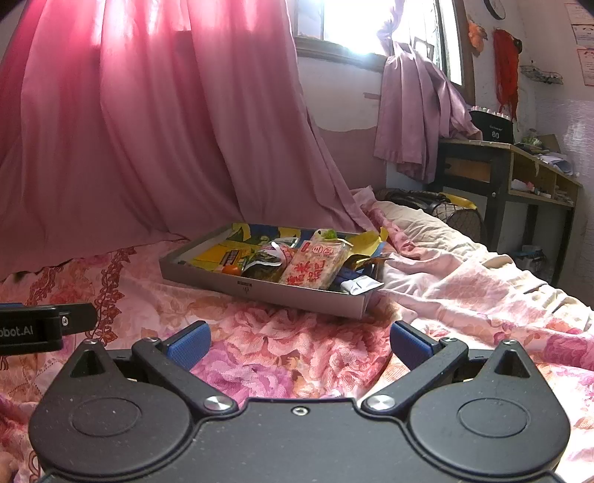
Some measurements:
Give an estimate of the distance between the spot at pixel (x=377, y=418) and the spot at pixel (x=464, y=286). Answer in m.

around 0.422 meters

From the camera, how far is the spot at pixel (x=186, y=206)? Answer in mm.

around 685 millimeters

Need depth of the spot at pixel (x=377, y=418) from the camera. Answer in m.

around 0.052 meters

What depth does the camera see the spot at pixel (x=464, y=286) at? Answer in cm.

around 39.2 centimeters

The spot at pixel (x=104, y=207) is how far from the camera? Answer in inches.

around 23.8 inches

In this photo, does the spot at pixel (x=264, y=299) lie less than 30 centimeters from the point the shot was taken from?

no

